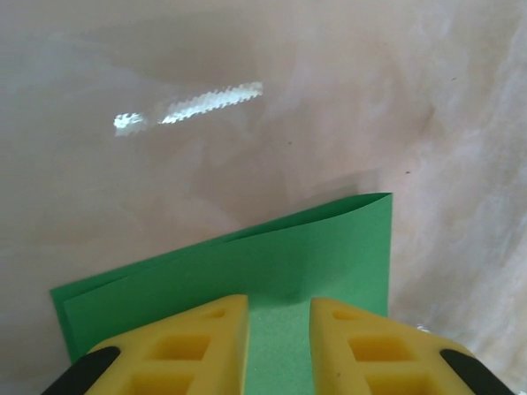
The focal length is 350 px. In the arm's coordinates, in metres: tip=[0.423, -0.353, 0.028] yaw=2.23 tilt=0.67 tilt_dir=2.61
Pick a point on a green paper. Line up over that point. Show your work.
Green paper: pixel (327, 249)
Going straight down, the gripper lands at: (265, 300)
Gap right in the image ~ 0.024 m
Gap up in the image ~ 0.011 m
Image right, in the arm's axes = (cos(yaw), sin(yaw)) = (cos(2.23), sin(2.23)) = (-0.612, 0.790)
Image up, in the arm's axes = (-sin(yaw), cos(yaw)) = (-0.790, -0.612)
Move = gap right * image right + gap up * image up = 0.024 * (-0.612, 0.790) + 0.011 * (-0.790, -0.612) = (-0.023, 0.012) m
Goal = tip + move = (0.423, -0.353) + (-0.023, 0.012) = (0.400, -0.341) m
Length of the move = sqrt((-0.023)**2 + 0.012**2) = 0.026 m
Lined up before moving (within 0.02 m)? 0.026 >= 0.02, so no
